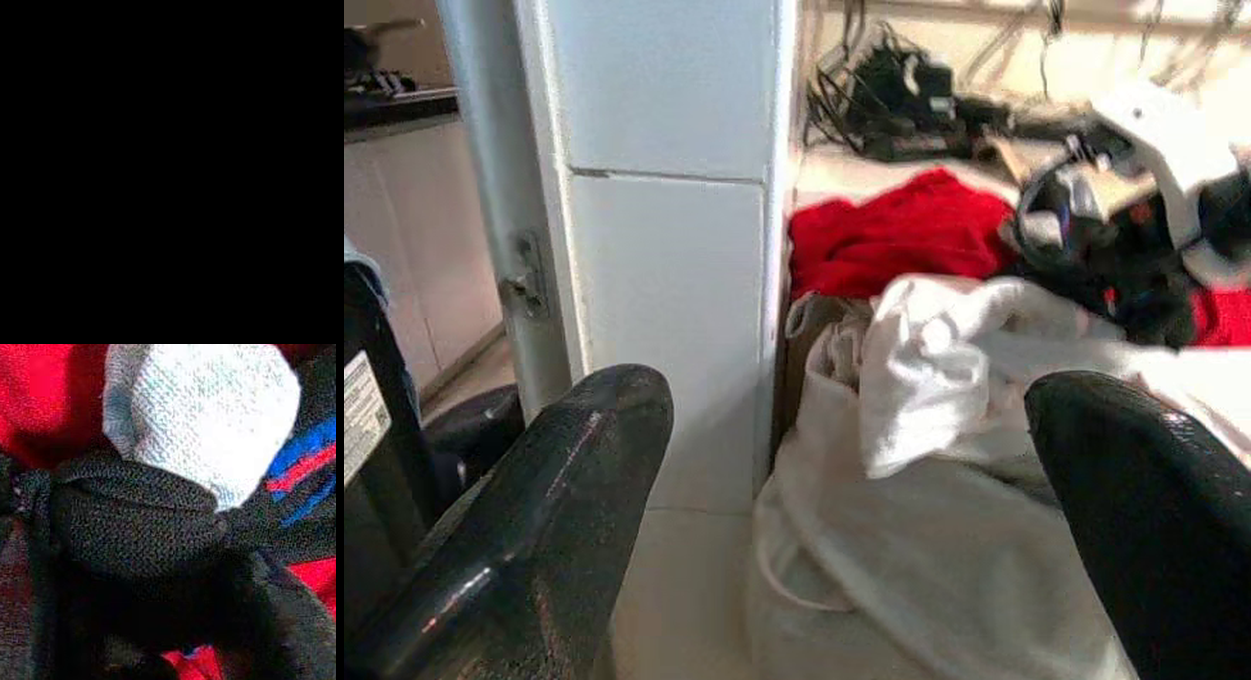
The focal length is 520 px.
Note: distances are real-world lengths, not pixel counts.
Next, the distance between point (x=31, y=654) and point (x=104, y=502). Round it. Write numbers in words.
Answer:
Three centimetres.
Next, the distance between point (x=190, y=453) and point (x=0, y=367). Round it. Write numbers in words.
Answer:
Four centimetres.
Next, the distance between the bunched black garment at (x=128, y=526) and point (x=198, y=654). Round it. Write numbers in words.
Answer:
Four centimetres.
Next, the distance between point (x=324, y=525) and point (x=66, y=346). Round it. Write numbers in words.
Answer:
Six centimetres.
